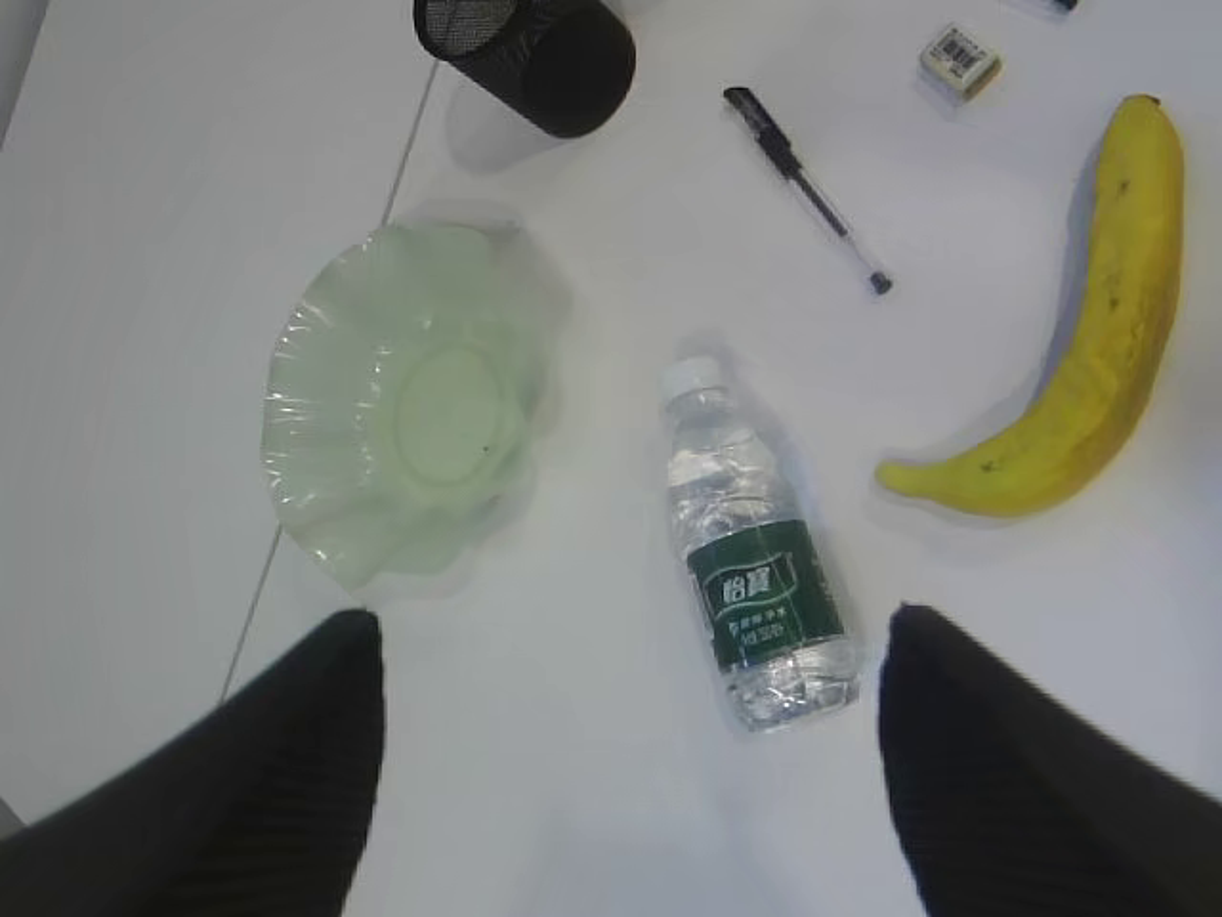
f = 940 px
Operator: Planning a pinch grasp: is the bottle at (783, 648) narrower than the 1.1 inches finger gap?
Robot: no
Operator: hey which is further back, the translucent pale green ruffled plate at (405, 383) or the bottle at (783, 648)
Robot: That would be the translucent pale green ruffled plate.
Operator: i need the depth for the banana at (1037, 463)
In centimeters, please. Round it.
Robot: The depth is 38 centimeters.
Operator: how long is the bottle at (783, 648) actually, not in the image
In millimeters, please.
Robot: Roughly 175 millimeters at its longest.
